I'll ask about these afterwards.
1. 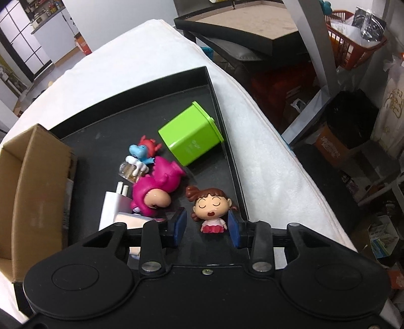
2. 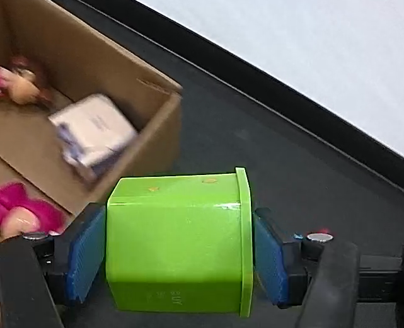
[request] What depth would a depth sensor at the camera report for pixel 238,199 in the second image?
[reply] 14 centimetres
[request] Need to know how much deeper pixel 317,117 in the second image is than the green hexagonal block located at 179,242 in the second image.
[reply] 22 centimetres
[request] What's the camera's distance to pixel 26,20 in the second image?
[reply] 29 centimetres
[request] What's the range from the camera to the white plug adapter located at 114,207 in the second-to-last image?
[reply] 17 centimetres
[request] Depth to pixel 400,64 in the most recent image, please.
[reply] 43 centimetres
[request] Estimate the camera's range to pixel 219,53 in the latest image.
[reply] 36 centimetres
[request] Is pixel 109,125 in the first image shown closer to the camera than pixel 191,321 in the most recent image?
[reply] yep
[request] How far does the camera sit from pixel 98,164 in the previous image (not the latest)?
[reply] 24 centimetres
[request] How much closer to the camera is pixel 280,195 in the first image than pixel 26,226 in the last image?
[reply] 9 centimetres
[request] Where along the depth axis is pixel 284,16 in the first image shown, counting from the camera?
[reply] 41 centimetres
